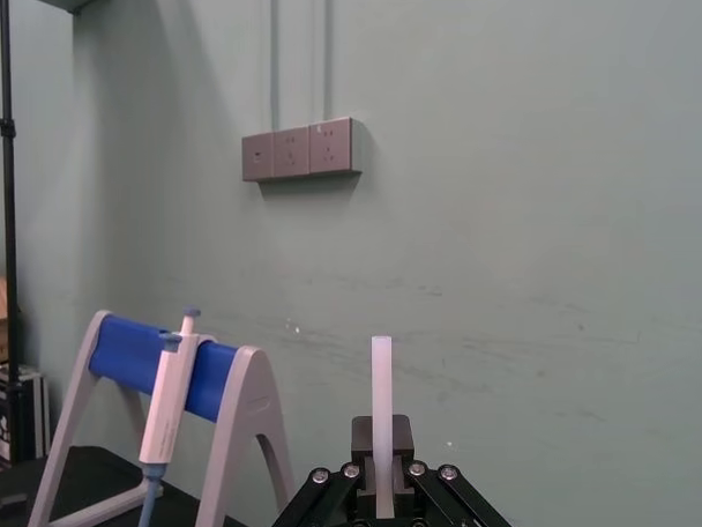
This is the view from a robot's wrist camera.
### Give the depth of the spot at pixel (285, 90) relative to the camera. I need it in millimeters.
I'd estimate 865 millimeters.

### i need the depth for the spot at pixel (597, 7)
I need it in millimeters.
It's roughly 568 millimeters from the lens.

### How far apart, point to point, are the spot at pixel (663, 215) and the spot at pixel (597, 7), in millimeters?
Approximately 275 millimeters.

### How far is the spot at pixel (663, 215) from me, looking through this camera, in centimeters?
Its depth is about 53.6 centimeters.

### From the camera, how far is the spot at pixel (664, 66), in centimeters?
Depth: 53.1 centimeters.

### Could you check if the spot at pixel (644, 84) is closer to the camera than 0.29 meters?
no

